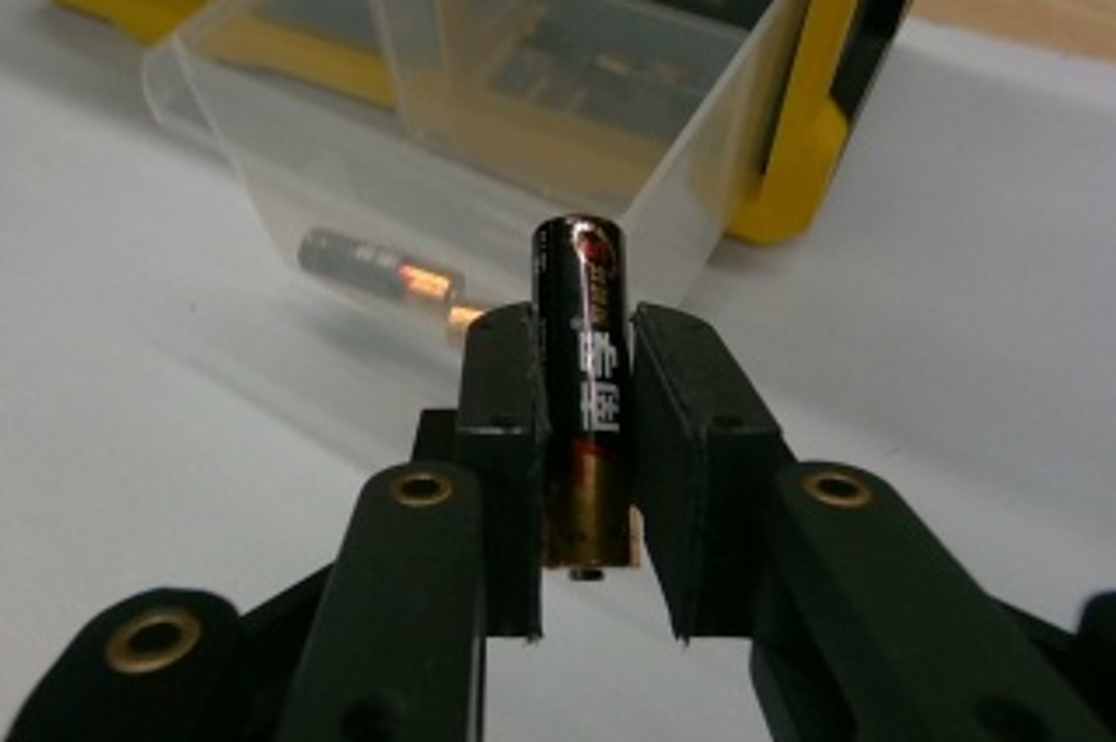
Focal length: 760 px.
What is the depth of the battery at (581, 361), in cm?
9.7
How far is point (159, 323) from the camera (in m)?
0.252
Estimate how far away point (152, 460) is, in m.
0.221
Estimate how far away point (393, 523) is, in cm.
6.5
